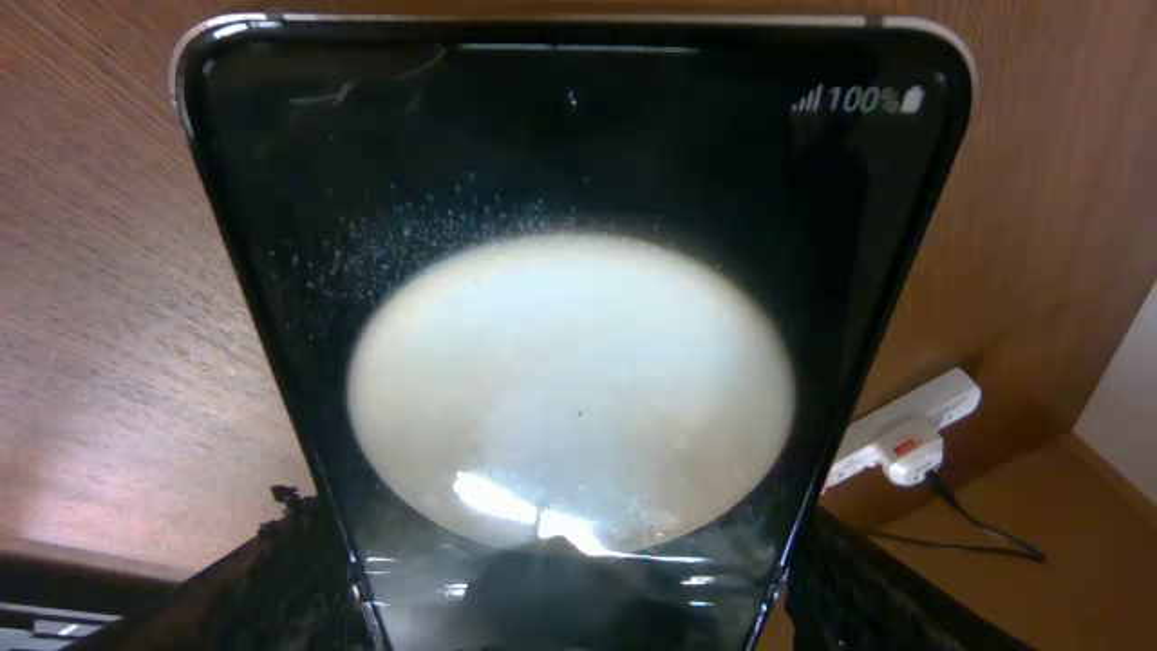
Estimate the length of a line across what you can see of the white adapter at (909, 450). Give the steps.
Real size ≈ 6.4 cm
Edge pixels: (886, 407), (924, 477)
Size in the image = √((924 - 886)² + (477 - 407)²) = 80 px
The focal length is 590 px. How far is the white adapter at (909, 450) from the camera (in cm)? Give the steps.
Depth = focal length × real size / size in the image = 590 × 6.4 / 80 = 47.2 cm
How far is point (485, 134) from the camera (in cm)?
5.9
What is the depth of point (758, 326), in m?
0.070
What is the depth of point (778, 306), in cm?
6.9
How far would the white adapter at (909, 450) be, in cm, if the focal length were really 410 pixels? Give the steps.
Depth = focal length × real size / size in the image = 410 × 6.4 / 80 = 32.8 cm
